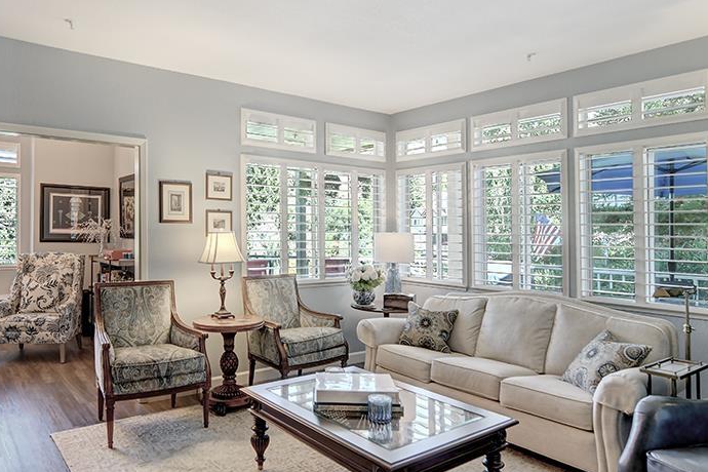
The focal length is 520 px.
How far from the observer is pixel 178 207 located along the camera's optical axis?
448 cm

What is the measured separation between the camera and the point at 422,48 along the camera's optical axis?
404 cm

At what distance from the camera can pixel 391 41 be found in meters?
3.87

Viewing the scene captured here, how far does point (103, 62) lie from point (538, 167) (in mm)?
3803

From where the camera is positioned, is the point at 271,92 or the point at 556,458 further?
the point at 271,92

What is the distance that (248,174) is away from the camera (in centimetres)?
497

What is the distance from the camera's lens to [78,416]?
3903 millimetres

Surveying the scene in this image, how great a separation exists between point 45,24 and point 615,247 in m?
4.51

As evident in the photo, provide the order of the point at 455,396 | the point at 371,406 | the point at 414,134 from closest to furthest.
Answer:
the point at 371,406 → the point at 455,396 → the point at 414,134

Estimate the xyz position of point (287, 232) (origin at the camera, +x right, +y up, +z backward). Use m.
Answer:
(-0.69, 0.03, -5.27)

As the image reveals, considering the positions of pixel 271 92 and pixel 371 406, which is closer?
pixel 371 406

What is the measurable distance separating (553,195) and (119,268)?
481 cm

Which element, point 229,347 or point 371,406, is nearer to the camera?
point 371,406

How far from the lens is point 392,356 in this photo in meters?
4.37

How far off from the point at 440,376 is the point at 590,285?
1.52 m

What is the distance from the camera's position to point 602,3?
332 centimetres

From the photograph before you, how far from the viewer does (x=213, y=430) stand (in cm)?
370

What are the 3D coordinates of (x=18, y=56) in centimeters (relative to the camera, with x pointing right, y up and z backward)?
(-246, 131, -366)

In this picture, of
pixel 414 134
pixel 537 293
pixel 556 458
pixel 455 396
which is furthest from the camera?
pixel 414 134

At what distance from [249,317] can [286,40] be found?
2.31m

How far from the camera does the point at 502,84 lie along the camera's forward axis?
5.03 metres

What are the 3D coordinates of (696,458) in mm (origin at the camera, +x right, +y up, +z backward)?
(1443, -947, -2345)

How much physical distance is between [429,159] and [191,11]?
3120 millimetres
